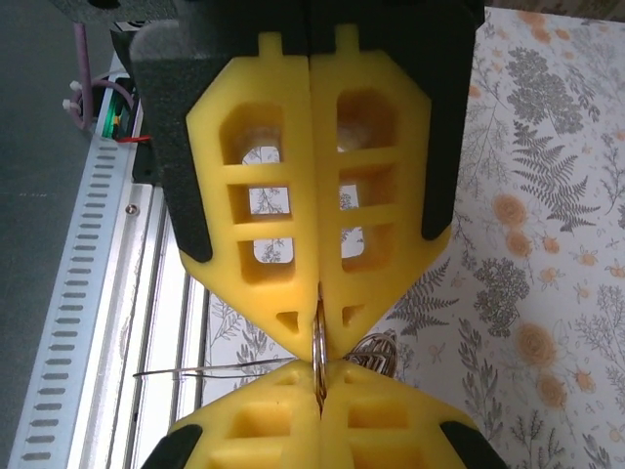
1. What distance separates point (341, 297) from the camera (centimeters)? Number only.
7.7
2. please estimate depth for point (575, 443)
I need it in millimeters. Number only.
334
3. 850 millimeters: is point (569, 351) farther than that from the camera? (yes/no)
No
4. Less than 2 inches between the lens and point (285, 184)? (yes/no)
No
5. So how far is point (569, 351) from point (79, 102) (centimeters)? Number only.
55.9
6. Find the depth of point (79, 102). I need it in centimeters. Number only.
39.8
